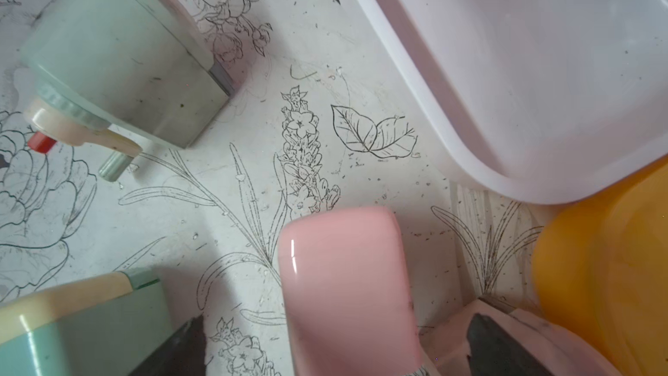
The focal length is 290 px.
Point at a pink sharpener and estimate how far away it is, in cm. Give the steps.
Pixel: (349, 308)
Edge pixels: (287, 322), (411, 302)
Size in pixels = √((411 − 287)² + (322 − 302)²) = 126 px
Real size ≈ 5.1 cm
Distance from the camera = focal length × real size / size in pixels = 290 × 5.1 / 126 = 11.7 cm
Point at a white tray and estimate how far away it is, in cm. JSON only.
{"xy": [574, 58], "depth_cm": 21.9}
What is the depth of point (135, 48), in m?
0.132
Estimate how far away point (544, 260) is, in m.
0.171
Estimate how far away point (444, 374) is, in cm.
13.8
